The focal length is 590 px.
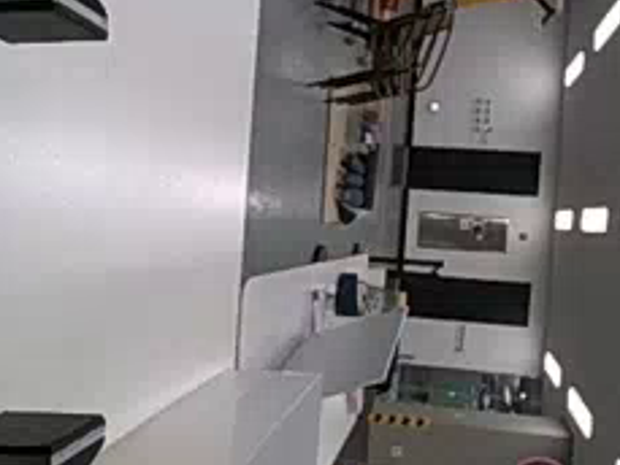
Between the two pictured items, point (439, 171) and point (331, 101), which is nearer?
point (331, 101)

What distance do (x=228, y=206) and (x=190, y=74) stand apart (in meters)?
0.130

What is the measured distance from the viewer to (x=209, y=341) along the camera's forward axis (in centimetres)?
52.8

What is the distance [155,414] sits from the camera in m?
0.442

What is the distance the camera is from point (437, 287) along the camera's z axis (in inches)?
400.40

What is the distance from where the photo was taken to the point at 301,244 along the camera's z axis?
431.7 centimetres

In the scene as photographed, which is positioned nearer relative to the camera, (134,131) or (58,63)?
(58,63)

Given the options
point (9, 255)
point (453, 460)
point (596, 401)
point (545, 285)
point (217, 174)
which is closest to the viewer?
point (9, 255)

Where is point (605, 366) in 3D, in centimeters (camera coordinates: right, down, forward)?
(318.4, 145.3, 600.2)

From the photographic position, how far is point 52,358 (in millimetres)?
342

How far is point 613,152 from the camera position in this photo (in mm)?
6350

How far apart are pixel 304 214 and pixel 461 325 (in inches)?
259.49

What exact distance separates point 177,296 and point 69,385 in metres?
0.128

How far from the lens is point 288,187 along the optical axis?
398.0 cm

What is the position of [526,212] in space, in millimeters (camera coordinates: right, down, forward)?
(3708, -348, 9674)

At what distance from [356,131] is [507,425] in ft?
16.148

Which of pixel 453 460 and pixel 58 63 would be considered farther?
pixel 453 460

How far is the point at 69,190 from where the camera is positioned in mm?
352

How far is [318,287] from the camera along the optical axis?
1360mm

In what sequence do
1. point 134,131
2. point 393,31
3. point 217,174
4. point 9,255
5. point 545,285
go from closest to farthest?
point 9,255, point 134,131, point 217,174, point 393,31, point 545,285

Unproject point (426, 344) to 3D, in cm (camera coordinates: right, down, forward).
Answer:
(208.5, 200.1, 1028.1)

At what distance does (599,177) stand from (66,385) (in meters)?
7.493

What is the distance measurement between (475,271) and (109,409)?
32.994ft
